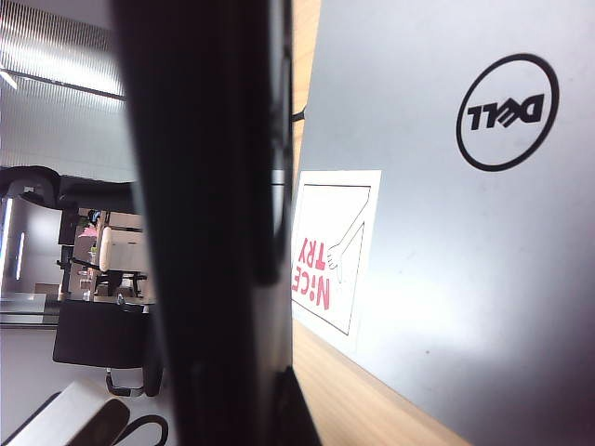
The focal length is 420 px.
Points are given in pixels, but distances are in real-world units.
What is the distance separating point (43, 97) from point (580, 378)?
4.259 meters

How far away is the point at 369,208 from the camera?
210mm

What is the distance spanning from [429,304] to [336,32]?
18.1 cm

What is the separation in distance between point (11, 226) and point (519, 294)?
520.3 centimetres

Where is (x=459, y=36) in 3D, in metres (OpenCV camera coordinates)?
(0.062, -0.073, 0.168)

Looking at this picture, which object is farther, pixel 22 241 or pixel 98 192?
pixel 22 241

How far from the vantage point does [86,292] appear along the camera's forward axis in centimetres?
444.7

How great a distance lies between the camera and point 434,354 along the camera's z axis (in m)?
0.162

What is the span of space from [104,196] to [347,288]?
113.2cm

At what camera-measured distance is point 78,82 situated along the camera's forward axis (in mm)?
3506

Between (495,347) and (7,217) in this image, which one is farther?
(7,217)

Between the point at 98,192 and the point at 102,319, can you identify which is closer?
the point at 98,192

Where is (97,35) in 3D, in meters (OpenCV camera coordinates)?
(-1.597, -1.446, 3.299)

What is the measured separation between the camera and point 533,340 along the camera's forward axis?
128mm

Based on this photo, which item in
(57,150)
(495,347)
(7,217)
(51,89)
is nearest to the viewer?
(495,347)

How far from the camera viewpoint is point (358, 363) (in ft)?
0.674

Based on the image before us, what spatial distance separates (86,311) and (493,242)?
107.08 inches

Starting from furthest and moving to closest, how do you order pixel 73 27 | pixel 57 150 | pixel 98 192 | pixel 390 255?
pixel 57 150 → pixel 73 27 → pixel 98 192 → pixel 390 255

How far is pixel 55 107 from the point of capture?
3624 millimetres

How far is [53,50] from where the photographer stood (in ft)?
10.896

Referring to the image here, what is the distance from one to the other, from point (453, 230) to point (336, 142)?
10.7 cm

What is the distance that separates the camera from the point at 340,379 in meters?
0.253

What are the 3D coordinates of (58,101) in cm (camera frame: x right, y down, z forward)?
(-207.5, -101.8, 360.3)
